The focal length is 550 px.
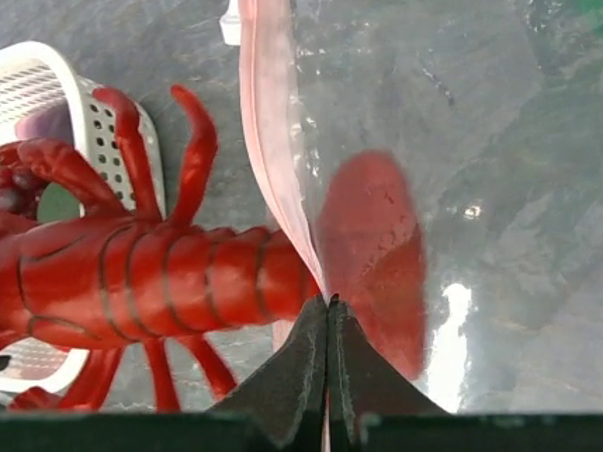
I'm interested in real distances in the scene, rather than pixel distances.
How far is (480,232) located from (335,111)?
0.103 m

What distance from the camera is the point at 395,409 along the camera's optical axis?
7.7 centimetres

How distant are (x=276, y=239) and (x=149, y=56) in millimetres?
316

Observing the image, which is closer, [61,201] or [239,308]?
[239,308]

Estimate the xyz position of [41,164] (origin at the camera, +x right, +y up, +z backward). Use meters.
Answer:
(-0.103, 0.024, -0.225)

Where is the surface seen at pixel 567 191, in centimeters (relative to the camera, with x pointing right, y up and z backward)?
(12.9, 1.7, -25.9)

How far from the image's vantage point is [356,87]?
0.304 metres

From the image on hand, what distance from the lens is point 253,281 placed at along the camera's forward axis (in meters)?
0.173

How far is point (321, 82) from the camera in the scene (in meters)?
0.311

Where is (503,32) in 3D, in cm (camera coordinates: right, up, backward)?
(10.4, 9.9, -27.5)

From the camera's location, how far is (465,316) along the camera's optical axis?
28.6cm

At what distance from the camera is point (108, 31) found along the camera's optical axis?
0.472 meters

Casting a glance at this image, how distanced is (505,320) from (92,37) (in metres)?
0.411

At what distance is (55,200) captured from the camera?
416mm

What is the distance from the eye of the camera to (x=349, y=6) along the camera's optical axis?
314mm

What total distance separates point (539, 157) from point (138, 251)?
0.192 m

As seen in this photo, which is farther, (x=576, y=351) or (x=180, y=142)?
(x=180, y=142)

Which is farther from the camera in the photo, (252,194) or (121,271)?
(252,194)

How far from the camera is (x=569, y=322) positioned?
26.3 cm

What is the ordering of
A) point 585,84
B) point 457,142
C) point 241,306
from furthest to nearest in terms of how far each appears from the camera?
point 457,142 → point 585,84 → point 241,306

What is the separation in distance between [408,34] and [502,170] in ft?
0.301

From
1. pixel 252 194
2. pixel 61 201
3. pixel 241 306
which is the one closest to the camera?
pixel 241 306

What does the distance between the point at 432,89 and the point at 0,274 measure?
0.218 meters
